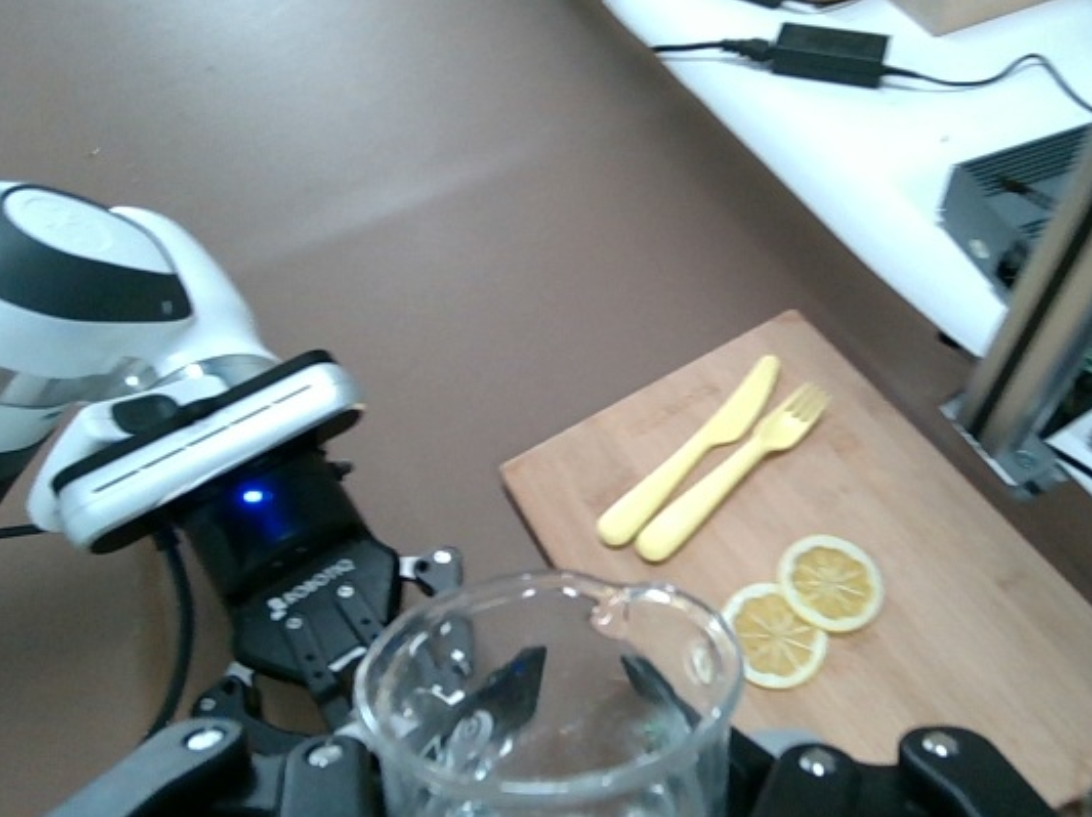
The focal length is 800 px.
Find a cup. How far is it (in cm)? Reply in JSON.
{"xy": [543, 709], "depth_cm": 14.8}
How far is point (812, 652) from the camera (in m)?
0.428
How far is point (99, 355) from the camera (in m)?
0.333
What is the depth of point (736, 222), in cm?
64.4
